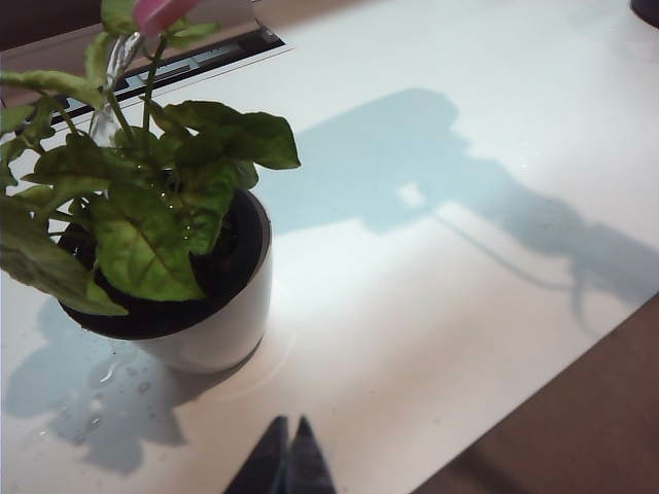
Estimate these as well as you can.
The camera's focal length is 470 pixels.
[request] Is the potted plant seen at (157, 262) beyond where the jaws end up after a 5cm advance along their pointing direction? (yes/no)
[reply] Yes
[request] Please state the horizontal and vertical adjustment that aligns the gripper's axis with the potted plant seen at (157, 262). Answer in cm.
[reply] It's 7.1cm to the left and 2.5cm down in the gripper's frame.
